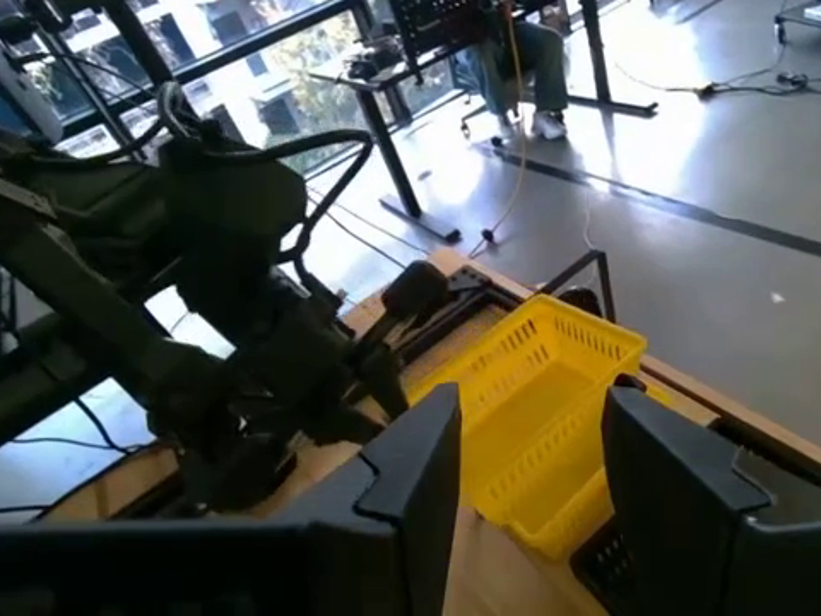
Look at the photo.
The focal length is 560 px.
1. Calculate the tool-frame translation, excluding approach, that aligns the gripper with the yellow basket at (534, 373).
4.0 centimetres to the right; 19.8 centimetres down
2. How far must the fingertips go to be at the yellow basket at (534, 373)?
44.8 centimetres
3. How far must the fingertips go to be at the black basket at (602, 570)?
35.9 centimetres
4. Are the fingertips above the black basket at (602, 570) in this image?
yes
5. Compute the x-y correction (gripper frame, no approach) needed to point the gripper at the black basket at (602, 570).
7.9 centimetres to the right; 27.1 centimetres down
